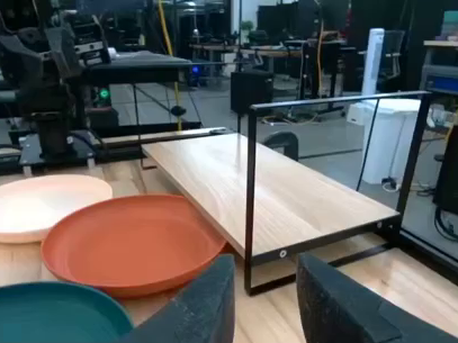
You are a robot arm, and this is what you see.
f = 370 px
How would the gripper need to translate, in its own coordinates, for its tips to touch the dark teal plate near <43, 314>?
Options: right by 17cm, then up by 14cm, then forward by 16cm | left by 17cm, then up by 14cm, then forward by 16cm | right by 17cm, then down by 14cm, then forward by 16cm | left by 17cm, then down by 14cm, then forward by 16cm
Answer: left by 17cm, then down by 14cm, then forward by 16cm
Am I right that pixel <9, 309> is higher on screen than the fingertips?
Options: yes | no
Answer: no
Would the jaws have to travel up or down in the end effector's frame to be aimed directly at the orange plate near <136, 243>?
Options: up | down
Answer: down
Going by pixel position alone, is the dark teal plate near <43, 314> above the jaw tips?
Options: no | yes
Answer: no
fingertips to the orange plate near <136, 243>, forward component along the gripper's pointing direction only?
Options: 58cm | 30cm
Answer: 30cm
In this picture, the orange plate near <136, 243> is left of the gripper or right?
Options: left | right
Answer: left
